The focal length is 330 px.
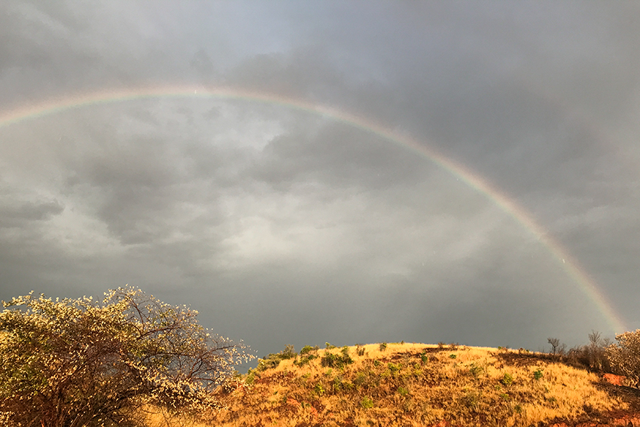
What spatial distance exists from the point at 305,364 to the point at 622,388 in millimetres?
28931

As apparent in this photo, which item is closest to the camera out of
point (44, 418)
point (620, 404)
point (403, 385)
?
point (44, 418)

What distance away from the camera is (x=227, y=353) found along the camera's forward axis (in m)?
18.2

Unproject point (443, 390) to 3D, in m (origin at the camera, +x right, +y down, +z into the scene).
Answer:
(9.74, 14.00, 26.09)

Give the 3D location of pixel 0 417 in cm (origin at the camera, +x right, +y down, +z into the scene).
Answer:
(-1240, 791, 1280)

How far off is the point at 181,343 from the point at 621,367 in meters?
34.3

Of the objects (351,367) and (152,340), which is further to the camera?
(351,367)

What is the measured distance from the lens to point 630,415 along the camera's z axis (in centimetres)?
1886

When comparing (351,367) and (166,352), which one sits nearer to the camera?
(166,352)

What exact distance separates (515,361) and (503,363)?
1508mm

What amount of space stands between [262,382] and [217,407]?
20.0 m

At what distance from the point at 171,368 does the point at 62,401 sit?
178 inches

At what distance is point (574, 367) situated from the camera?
29.6 metres

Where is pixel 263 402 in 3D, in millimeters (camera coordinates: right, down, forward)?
(-5104, 17195, 30016)

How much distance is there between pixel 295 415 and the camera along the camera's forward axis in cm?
2653

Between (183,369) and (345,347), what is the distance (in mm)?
31409

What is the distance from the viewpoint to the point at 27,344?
14789 mm

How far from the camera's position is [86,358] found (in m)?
14.3

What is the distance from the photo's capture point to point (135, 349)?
16406 mm

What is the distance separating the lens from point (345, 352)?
137ft

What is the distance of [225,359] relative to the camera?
1809 centimetres

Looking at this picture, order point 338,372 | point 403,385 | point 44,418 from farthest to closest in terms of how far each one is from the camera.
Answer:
point 338,372 → point 403,385 → point 44,418
